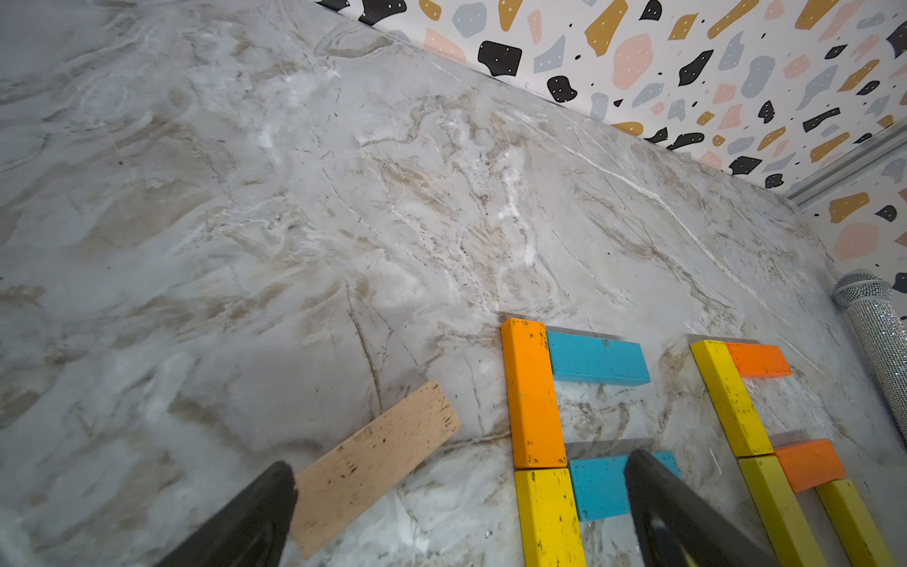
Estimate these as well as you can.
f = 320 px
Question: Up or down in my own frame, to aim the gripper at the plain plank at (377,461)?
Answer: Down

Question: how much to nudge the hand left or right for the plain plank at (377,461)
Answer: Left by 34 mm

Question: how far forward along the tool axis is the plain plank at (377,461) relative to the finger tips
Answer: ~41 mm

